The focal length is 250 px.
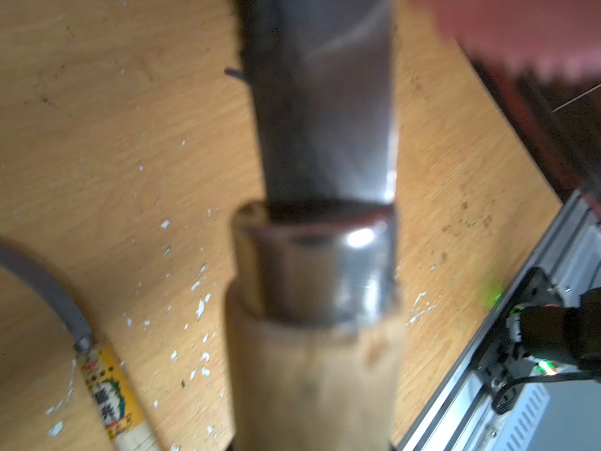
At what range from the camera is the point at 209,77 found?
29.0cm

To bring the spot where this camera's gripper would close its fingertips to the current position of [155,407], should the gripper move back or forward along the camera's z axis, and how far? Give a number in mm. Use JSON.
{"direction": "back", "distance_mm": 25}

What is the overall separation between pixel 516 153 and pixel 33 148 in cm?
65.5

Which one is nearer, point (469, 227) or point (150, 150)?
point (150, 150)

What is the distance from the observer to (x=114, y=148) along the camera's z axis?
0.244 meters

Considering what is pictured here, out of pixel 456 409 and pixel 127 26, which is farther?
pixel 127 26

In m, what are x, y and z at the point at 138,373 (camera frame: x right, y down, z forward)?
(-0.136, 0.116, 0.212)

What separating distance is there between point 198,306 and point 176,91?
212 millimetres

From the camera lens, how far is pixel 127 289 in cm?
22.3

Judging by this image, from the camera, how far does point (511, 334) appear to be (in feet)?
1.058

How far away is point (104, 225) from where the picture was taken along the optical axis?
0.228 metres

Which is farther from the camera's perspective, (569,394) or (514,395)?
(569,394)

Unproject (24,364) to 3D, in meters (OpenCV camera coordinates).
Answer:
(-0.208, 0.098, 0.193)

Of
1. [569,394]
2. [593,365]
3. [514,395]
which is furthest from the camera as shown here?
[569,394]

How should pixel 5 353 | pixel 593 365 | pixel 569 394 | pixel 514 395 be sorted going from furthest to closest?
pixel 569 394 → pixel 514 395 → pixel 593 365 → pixel 5 353

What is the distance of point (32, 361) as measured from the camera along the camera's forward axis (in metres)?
0.195

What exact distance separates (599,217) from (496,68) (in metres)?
0.325

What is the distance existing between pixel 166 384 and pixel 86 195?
171 mm

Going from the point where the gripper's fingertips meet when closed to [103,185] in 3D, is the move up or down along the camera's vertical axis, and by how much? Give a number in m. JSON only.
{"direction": "up", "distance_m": 0.085}

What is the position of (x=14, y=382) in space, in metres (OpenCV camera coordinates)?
(-0.212, 0.108, 0.190)

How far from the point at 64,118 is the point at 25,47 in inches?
2.83

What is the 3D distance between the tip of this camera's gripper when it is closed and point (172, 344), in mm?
179

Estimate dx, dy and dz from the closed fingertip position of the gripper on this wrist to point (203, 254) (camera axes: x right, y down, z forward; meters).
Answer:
(-0.096, -0.025, 0.153)

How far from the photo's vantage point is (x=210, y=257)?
0.817 feet

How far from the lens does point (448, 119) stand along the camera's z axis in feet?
1.330

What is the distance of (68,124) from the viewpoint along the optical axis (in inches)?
9.32

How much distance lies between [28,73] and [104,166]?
0.333 ft
